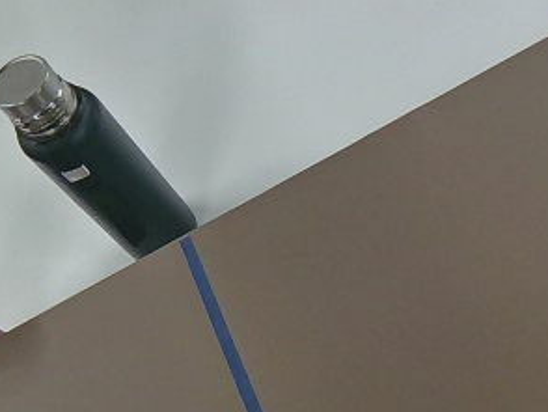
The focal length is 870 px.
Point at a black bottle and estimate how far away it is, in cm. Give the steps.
Position in the image: (71, 137)
Edges: (60, 186), (118, 128)
Span in pixels = sqrt((118 - 60)**2 + (186 - 128)**2) = 82 px
Physical span ~ 6.5 cm
Distance = focal length * physical span / span in pixels = 870 * 6.5 / 82 = 69.0 cm
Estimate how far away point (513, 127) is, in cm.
66.1
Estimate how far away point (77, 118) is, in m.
0.66
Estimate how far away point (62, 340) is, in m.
0.67
